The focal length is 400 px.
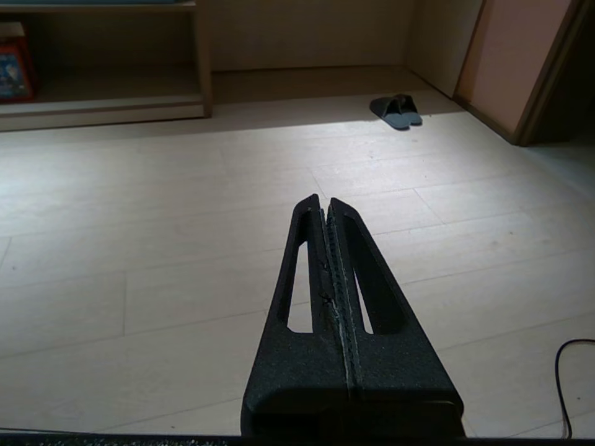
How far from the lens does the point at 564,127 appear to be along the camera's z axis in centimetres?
164.1

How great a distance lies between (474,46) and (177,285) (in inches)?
65.16

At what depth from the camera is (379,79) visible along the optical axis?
2.135m

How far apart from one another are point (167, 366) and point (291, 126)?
3.694 ft

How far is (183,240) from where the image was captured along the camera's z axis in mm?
1093

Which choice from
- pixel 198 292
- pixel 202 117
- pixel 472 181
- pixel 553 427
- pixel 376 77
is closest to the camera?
pixel 553 427

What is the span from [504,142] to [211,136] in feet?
3.892

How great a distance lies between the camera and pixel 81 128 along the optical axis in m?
1.535

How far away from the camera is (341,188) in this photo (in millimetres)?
1335

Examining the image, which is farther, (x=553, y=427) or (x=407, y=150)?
(x=407, y=150)

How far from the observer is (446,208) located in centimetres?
127.0

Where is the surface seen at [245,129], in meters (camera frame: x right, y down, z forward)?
(-0.208, -0.377, 1.615)

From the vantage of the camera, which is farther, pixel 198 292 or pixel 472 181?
pixel 472 181

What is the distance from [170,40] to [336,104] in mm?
844

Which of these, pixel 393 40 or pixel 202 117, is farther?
pixel 393 40

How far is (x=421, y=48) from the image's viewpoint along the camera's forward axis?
2.133 m

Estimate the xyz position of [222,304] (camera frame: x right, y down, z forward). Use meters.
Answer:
(-0.175, 0.190, 0.932)

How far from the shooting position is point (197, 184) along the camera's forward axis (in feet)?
4.269

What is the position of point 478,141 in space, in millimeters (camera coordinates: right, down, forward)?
(744, -335, 1642)

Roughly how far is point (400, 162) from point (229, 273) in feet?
2.659

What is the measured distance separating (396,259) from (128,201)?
2.647 feet

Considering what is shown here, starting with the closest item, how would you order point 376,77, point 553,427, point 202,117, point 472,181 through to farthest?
1. point 553,427
2. point 472,181
3. point 202,117
4. point 376,77

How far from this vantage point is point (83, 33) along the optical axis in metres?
1.767
